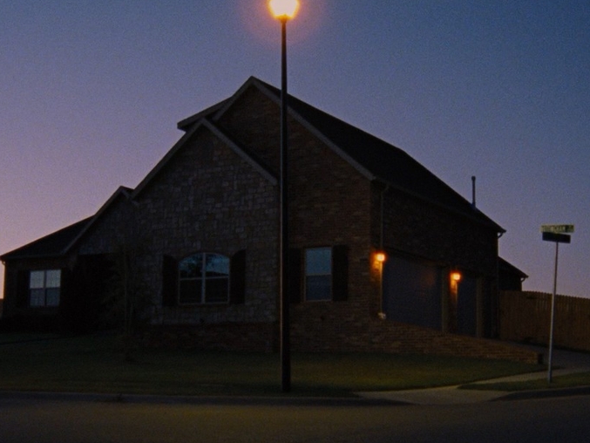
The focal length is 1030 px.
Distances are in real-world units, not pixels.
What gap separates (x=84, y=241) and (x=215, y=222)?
336 inches

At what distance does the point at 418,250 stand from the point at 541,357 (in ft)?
21.4

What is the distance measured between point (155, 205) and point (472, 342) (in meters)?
11.0

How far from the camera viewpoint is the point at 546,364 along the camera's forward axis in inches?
981

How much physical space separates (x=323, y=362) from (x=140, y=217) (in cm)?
999

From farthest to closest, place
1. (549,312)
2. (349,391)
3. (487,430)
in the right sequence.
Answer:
(549,312)
(349,391)
(487,430)

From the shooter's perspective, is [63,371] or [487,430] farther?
[63,371]

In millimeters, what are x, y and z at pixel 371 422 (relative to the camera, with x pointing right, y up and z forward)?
(876, -2294, 11743)

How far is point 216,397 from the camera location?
1625 centimetres

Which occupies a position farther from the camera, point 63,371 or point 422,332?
point 422,332

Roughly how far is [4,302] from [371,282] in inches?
697

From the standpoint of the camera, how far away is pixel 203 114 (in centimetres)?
3266

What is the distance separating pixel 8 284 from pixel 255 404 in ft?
85.1

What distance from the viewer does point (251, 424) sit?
11443mm

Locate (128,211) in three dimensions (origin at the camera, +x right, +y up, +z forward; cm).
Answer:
(-565, 33, 3541)

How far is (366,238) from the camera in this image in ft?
91.1

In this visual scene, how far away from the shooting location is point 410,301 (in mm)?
30159

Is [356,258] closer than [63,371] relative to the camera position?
No

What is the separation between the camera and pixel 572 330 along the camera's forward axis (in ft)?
110

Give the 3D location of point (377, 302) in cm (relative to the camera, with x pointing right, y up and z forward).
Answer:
(224, -218, 2786)

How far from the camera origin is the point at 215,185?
1200 inches

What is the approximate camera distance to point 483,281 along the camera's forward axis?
34.8m

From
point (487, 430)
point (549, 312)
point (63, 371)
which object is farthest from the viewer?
point (549, 312)
